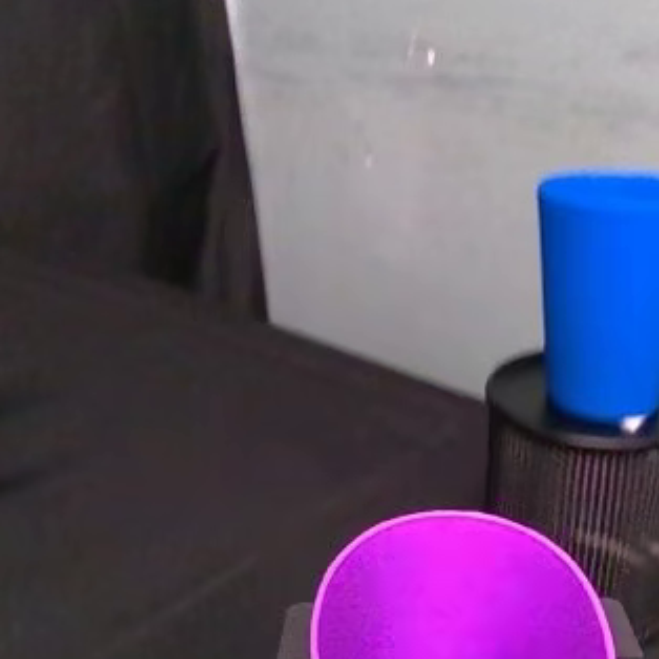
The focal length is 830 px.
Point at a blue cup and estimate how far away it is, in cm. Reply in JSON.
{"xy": [620, 236], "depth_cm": 27.1}
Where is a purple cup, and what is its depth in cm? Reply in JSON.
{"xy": [462, 641], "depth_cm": 17.1}
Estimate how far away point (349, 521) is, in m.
0.41
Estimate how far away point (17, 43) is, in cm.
81.5
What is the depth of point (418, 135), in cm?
85.7
